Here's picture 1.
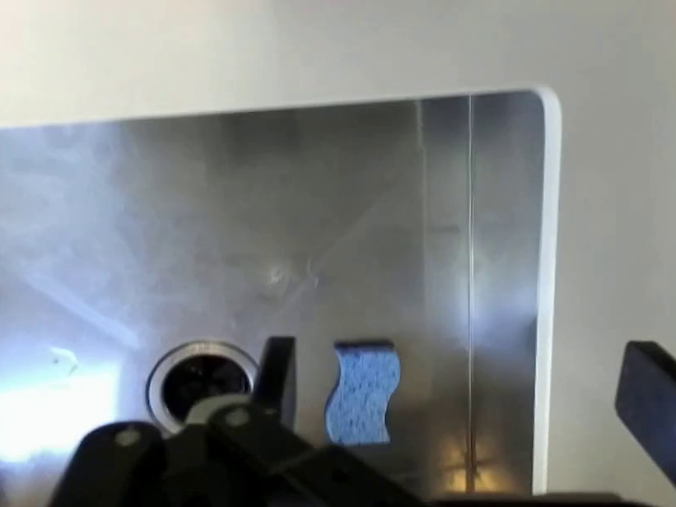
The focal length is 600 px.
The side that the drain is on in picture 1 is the left.
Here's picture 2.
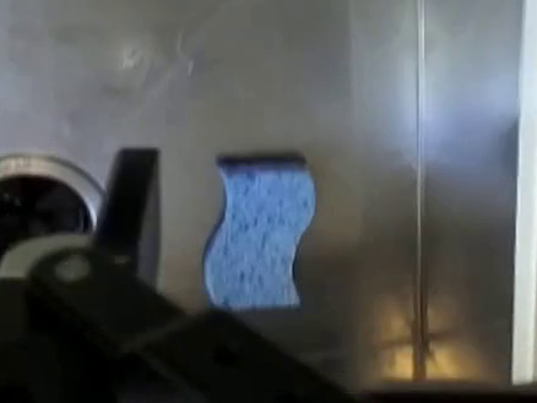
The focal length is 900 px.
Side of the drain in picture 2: left.
